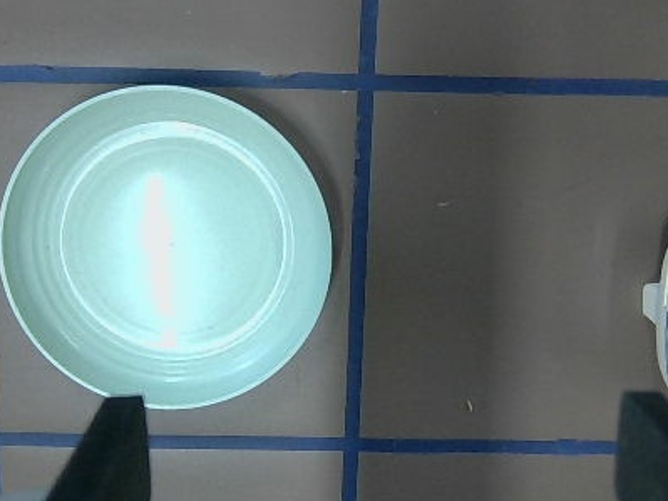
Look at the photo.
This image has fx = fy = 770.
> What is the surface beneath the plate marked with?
The plate is on a grey-brown surface marked with lines of blue tape.
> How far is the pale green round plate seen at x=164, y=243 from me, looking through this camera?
48.1 cm
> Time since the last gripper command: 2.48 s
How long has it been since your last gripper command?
2.48 s
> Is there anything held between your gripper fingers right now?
No, the space between your fingers looks empty.
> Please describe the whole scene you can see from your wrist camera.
A pale green round plate sits on the left side of a grey-brown surface divided into a grid by blue lines. Part of a white object with a small tab shows at the right edge, and a few tiny specks lie on the surface. Two dark gripper fingers are visible near the bottom corners.
